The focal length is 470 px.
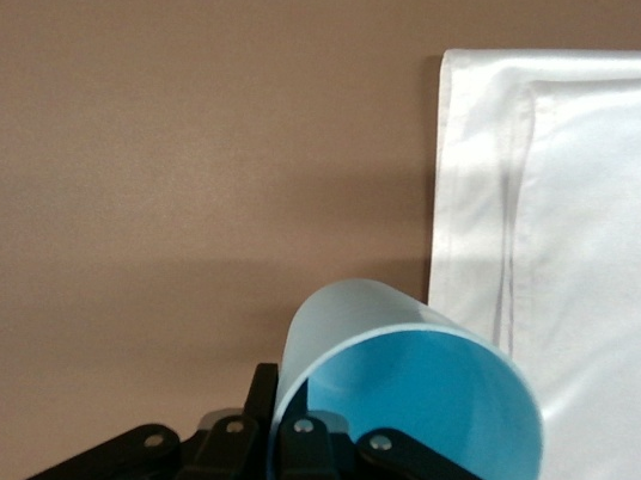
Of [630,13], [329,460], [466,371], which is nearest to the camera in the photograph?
[329,460]

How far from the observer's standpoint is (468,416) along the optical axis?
0.166m

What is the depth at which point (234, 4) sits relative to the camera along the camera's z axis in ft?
0.814

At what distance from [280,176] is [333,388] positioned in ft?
0.383

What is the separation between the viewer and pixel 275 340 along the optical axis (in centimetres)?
26.7

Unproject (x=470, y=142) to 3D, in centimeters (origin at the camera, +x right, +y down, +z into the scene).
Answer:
(8.2, -5.3, 25.3)

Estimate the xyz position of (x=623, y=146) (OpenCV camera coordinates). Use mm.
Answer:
(165, -51, 253)

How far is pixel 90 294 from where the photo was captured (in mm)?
263

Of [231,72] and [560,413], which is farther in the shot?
[560,413]

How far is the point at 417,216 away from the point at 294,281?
0.078 m

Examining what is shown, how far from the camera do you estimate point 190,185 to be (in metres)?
0.258

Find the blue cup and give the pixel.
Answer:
(426, 398)

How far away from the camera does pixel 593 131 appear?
0.252 metres

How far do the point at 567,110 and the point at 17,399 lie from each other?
0.353 m

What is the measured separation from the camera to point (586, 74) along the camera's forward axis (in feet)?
0.823

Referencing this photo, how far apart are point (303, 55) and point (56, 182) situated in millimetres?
155

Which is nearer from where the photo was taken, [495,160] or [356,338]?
[356,338]

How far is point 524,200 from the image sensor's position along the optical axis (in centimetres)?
25.7
